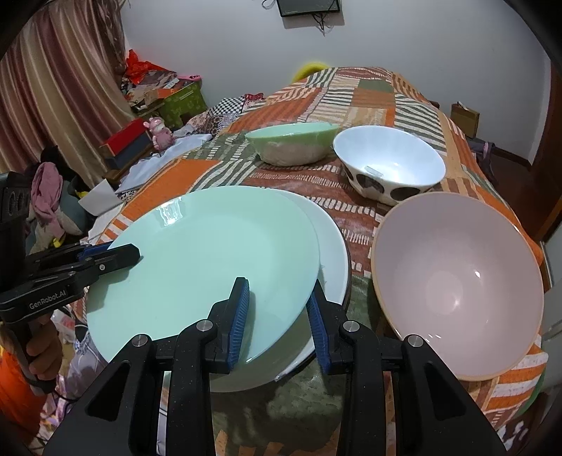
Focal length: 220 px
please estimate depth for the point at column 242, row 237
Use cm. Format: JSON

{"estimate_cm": 15.8}

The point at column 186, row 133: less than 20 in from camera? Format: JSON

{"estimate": false}

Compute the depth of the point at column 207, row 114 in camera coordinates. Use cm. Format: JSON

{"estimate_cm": 106.4}

